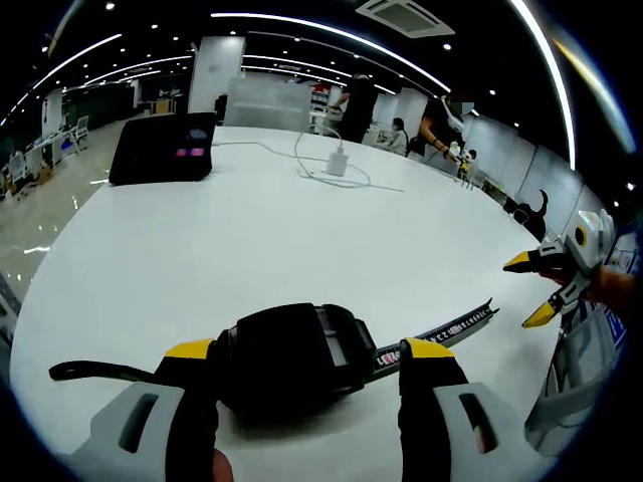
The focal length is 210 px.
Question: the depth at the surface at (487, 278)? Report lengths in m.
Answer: 0.309 m

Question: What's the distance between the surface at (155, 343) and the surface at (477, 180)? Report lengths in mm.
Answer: 6090 mm

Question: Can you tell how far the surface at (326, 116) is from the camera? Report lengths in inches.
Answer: 111.7 in

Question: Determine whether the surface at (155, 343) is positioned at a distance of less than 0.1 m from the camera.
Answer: no

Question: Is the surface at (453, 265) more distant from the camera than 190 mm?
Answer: yes

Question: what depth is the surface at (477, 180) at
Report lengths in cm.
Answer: 408.5 cm

